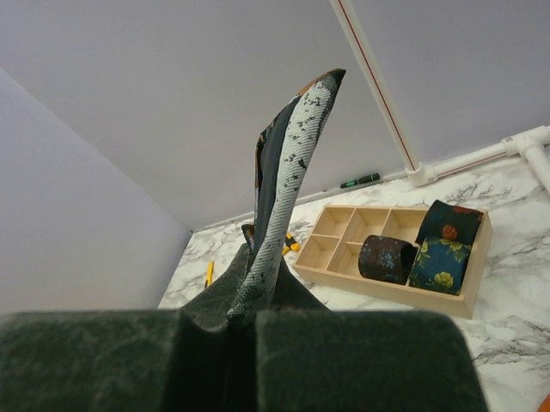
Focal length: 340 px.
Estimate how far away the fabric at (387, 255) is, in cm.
52.2
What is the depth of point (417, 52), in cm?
56.5
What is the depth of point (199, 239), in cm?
102.9
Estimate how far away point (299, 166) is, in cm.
8.5
